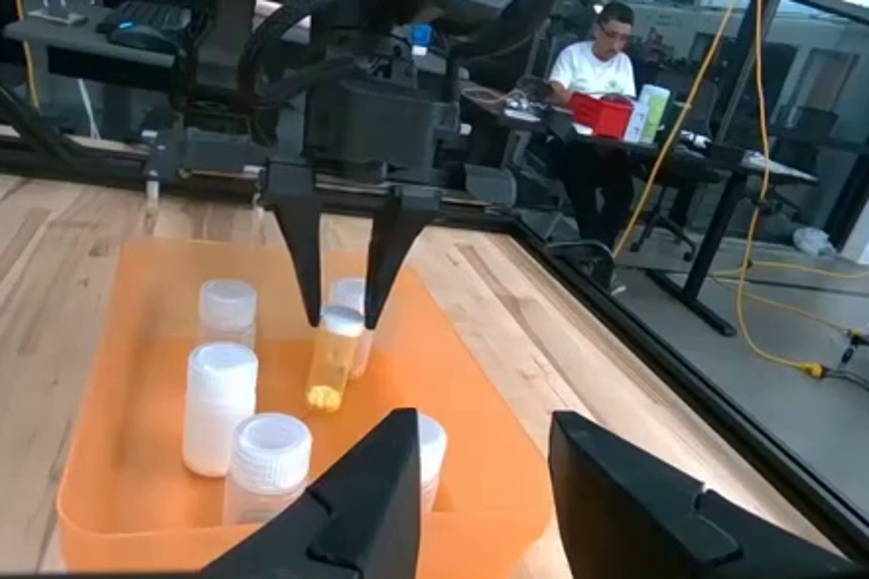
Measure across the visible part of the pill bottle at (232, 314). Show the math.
Physical span ≈ 3.0 cm
Endpoints: (200, 314), (255, 314)
Span in the image = 255 - 200 = 55 px
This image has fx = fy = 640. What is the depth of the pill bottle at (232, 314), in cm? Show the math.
Depth = focal length * physical span / span in the image = 640 * 3.0 / 55 = 34.9 cm
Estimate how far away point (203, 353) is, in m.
0.30
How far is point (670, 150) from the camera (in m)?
2.74
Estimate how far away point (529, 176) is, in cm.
325.3
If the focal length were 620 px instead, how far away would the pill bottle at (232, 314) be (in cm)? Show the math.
Depth = focal length * physical span / span in the image = 620 * 3.0 / 55 = 33.8 cm
